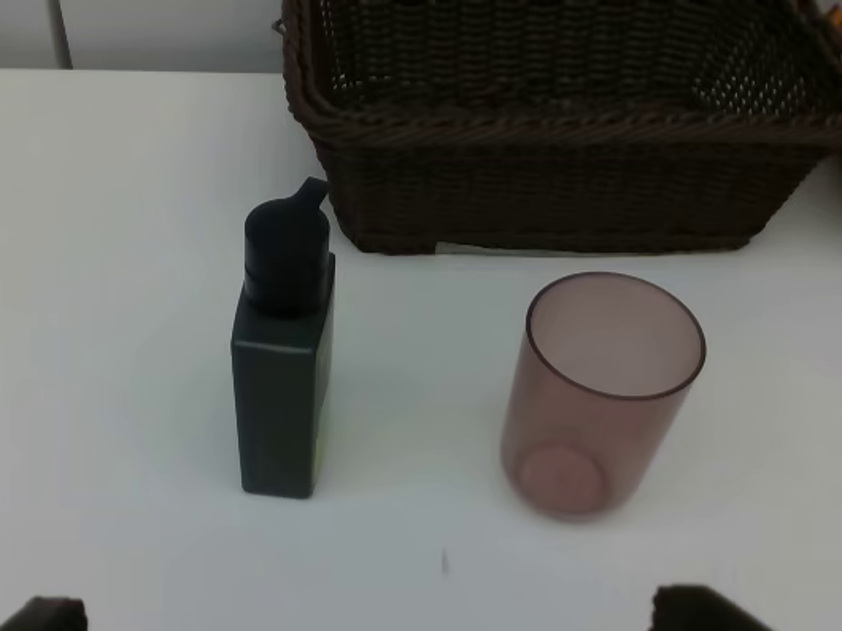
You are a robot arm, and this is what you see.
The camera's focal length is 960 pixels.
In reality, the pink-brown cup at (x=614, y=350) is 6 centimetres wide.
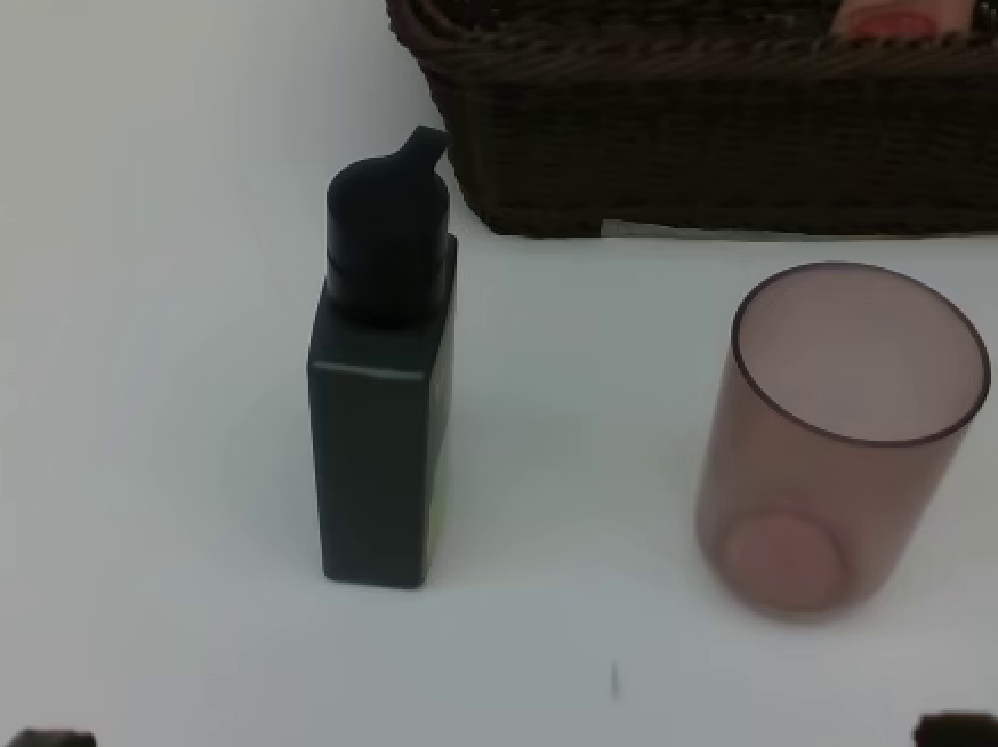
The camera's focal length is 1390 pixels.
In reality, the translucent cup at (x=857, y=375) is 6 centimetres wide.
